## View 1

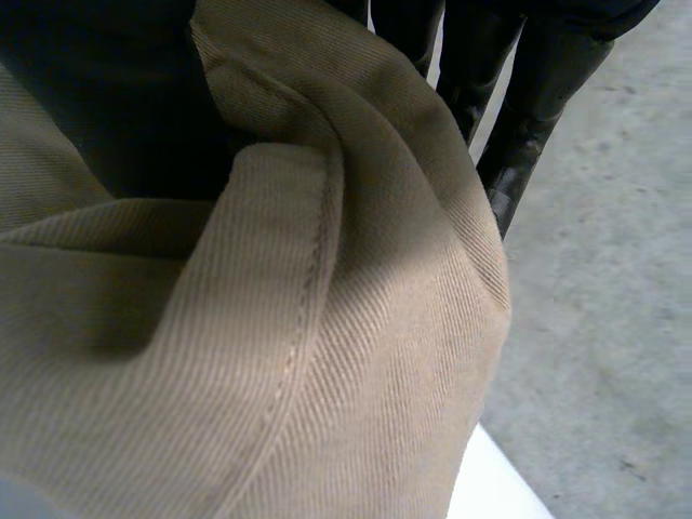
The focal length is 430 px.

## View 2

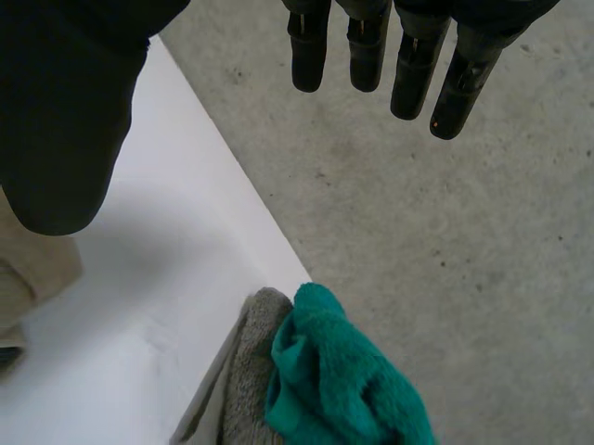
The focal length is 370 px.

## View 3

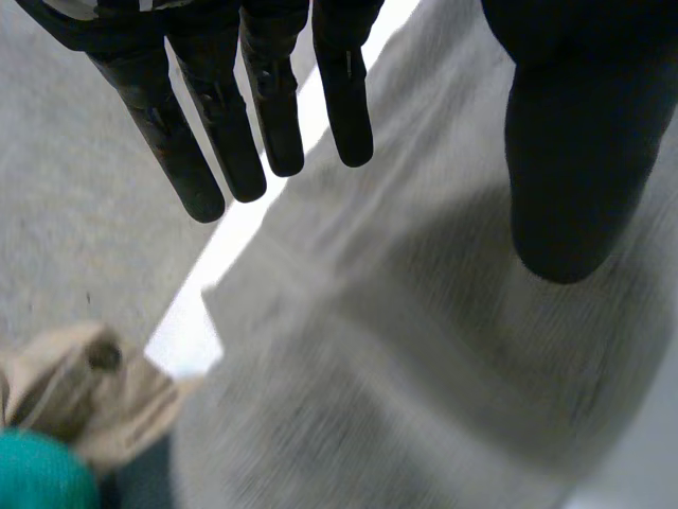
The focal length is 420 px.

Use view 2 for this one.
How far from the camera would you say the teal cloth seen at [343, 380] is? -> 18.7 cm
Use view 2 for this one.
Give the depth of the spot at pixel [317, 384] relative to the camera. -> 21.5 cm
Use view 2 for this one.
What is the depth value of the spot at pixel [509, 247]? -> 58.7 cm
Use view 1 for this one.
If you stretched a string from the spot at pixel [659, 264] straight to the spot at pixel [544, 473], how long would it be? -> 29.2 cm
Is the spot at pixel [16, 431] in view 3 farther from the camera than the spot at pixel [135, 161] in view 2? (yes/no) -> no
